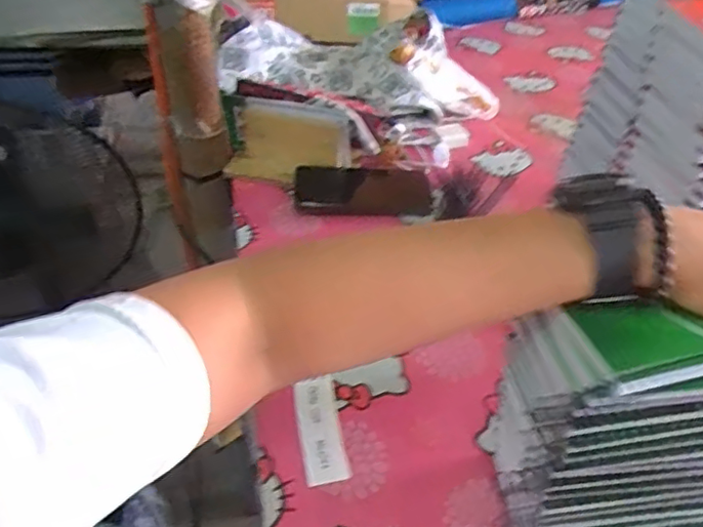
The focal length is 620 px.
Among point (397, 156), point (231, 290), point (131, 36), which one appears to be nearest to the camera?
point (231, 290)

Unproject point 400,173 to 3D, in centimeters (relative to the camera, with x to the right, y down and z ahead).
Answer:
(6.2, -11.4, 78.2)

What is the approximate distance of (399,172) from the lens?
781 mm

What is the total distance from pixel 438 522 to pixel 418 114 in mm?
580

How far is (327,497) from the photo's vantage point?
45.9 cm

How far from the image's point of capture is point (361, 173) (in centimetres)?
77.1

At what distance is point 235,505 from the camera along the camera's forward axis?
1.40m

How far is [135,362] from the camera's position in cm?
25.3

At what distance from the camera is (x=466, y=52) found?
3.656 ft

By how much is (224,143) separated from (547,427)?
1.845ft

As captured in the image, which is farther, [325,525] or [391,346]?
[325,525]

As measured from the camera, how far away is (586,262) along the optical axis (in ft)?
1.03

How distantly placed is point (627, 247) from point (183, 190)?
0.62 metres

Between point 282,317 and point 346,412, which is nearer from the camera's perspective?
point 282,317

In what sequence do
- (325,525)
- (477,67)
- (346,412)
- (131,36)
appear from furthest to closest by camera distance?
(131,36) → (477,67) → (346,412) → (325,525)

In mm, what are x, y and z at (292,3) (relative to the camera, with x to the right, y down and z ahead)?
(-100, -442, 1051)

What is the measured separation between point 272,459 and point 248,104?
1.478 feet

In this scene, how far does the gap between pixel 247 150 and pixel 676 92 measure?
0.49 metres

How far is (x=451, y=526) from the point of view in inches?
17.52

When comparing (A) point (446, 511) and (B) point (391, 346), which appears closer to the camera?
(B) point (391, 346)

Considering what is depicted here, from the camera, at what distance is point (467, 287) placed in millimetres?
321

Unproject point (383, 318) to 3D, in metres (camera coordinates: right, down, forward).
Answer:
(0.017, 0.028, 0.321)

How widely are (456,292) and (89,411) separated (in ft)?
0.60
